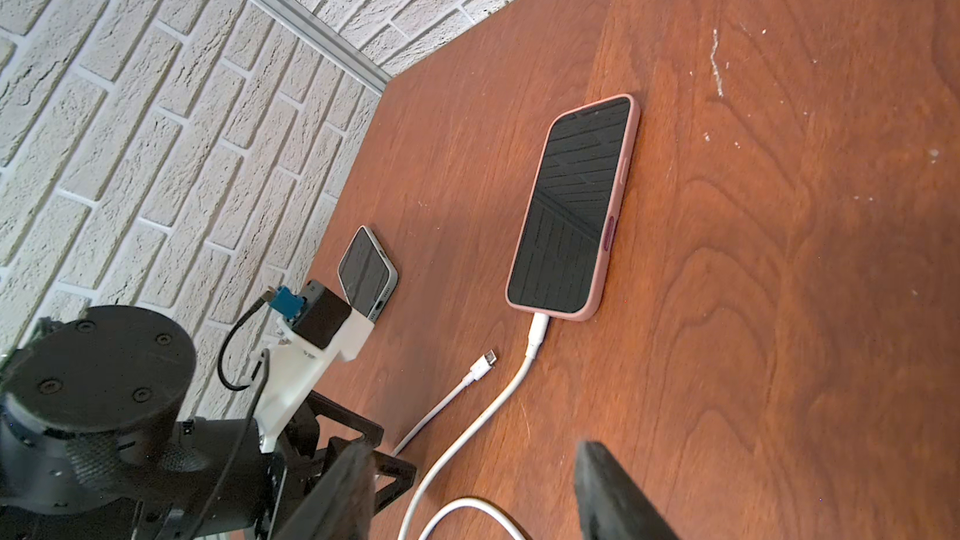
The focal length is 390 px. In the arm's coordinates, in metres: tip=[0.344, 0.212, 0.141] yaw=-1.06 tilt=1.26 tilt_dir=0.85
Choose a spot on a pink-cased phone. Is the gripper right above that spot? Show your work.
Pink-cased phone: at (587, 310)
Going straight down, the gripper lands at: (693, 510)
Error right in the picture: about -0.028 m
Error up in the picture: about 0.096 m
Picture right, in the arm's axes = (cos(yaw), sin(yaw)) = (cos(-1.06), sin(-1.06)) = (0.489, -0.872)
Picture up, in the arm's axes = (-sin(yaw), cos(yaw)) = (0.872, 0.489)
Move = error right * picture right + error up * picture up = -0.028 * (0.489, -0.872) + 0.096 * (0.872, 0.489) = (0.070, 0.071) m
Target = tip + move = (0.344, 0.212) + (0.070, 0.071) = (0.414, 0.283) m
Length of the move = sqrt(0.070^2 + 0.071^2) = 0.100 m
Lined up (within 0.02 m)? 0.100 >= 0.02, so no
